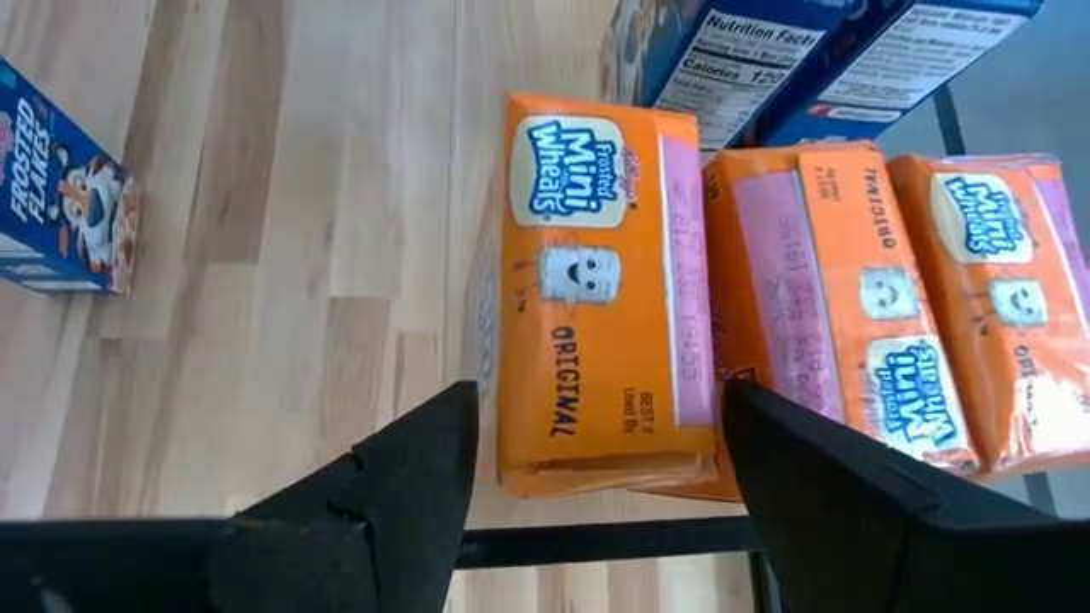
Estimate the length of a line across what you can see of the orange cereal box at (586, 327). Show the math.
True span ≈ 7.2 cm
Opposite edges: (574, 101), (596, 487)
Span in the image = √((596 − 574)² + (487 − 101)²) = 387 px
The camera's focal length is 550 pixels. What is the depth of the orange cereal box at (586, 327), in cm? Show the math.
Distance = focal length × true span / span in the image = 550 × 7.2 / 387 = 10.2 cm
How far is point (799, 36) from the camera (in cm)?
16.4
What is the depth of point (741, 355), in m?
0.129
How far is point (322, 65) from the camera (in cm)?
39.4
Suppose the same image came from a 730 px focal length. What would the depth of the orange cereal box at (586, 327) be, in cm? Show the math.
Distance = focal length × true span / span in the image = 730 × 7.2 / 387 = 13.6 cm
